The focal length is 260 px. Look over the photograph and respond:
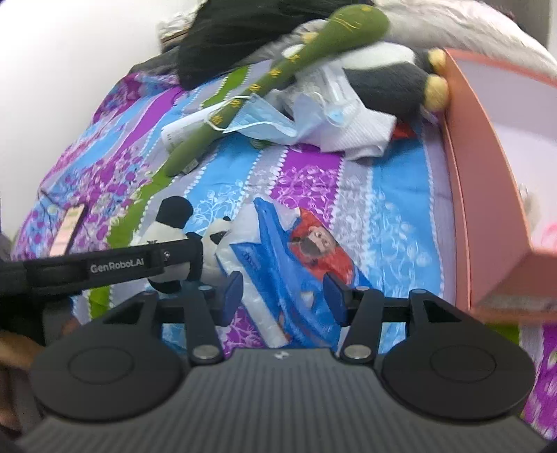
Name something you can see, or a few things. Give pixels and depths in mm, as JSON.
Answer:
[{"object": "panda plush", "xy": [180, 230], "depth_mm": 224}, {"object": "blue plastic packet", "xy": [299, 254], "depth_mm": 149}]

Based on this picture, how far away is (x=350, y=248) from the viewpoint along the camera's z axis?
9.56 inches

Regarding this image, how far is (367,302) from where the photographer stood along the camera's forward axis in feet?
0.269

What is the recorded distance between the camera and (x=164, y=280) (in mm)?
210

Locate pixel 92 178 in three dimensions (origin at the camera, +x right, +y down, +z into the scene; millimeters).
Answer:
(-424, -81, 457)

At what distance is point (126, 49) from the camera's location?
118.3cm

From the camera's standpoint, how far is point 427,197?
25.9cm

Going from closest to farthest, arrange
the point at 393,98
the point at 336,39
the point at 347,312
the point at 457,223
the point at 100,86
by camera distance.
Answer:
1. the point at 347,312
2. the point at 457,223
3. the point at 393,98
4. the point at 336,39
5. the point at 100,86

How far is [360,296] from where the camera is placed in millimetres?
92

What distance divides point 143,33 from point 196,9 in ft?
1.429

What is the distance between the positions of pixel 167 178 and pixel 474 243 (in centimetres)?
42.0

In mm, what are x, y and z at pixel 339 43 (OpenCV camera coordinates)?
(86, -258, 321)

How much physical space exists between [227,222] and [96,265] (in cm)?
14.0

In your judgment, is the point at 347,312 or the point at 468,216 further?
the point at 468,216

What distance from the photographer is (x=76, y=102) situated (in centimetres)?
95.8

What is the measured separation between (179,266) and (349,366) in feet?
0.589

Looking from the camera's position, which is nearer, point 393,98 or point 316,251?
point 316,251

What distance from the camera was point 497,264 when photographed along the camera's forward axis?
0.402ft
